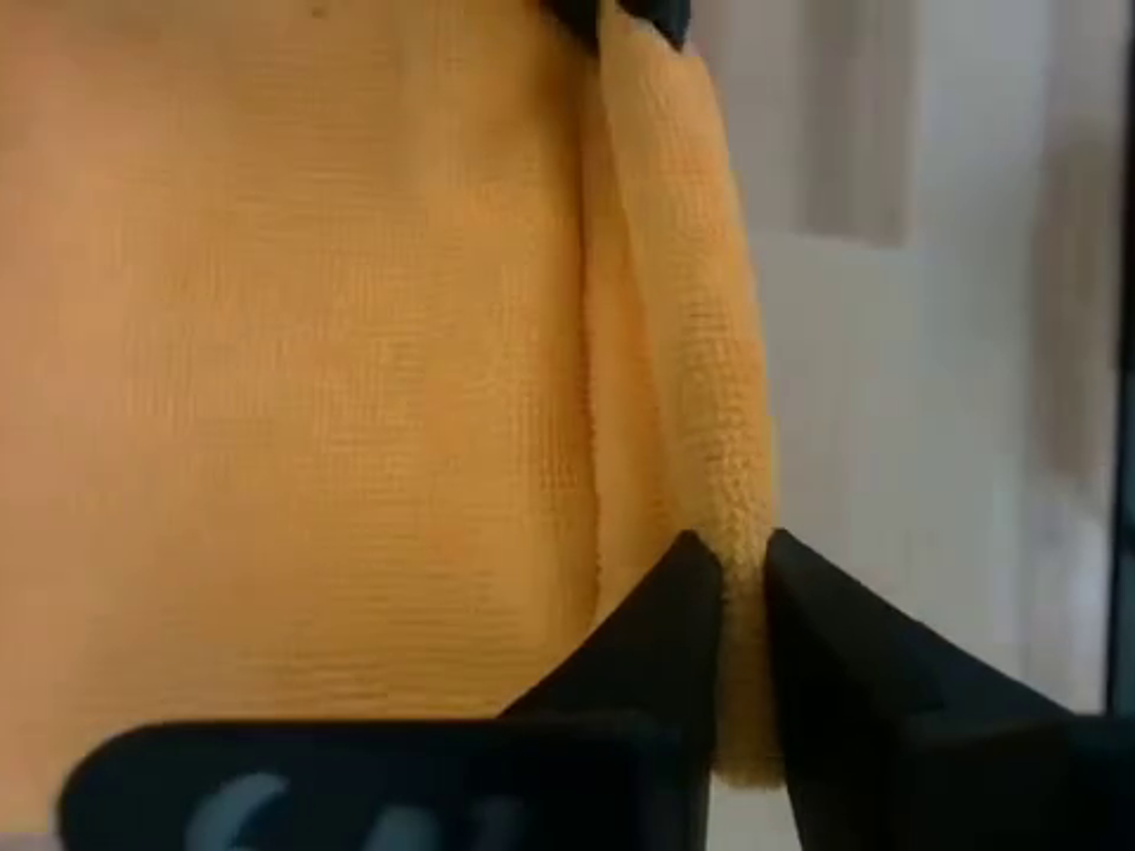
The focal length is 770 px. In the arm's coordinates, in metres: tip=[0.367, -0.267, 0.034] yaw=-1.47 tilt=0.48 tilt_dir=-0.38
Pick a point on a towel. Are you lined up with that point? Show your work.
Towel: pixel (334, 405)
Going straight down, the gripper lands at: (654, 546)
Gap right in the picture ~ -0.062 m
Gap up in the picture ~ 0.027 m
Picture right, in the arm's axes = (cos(yaw), sin(yaw)) = (cos(-1.47), sin(-1.47)) = (0.101, -0.995)
Picture up, in the arm's axes = (-sin(yaw), cos(yaw)) = (0.995, 0.101)
Move = gap right * picture right + gap up * picture up = -0.062 * (0.101, -0.995) + 0.027 * (0.995, 0.101) = (0.021, 0.064) m
Goal = tip + move = (0.367, -0.267) + (0.021, 0.064) = (0.388, -0.203) m
Distance to move = sqrt(0.021**2 + 0.064**2) = 0.067 m
Lined up (within 0.02 m)? 0.067 >= 0.02, so no
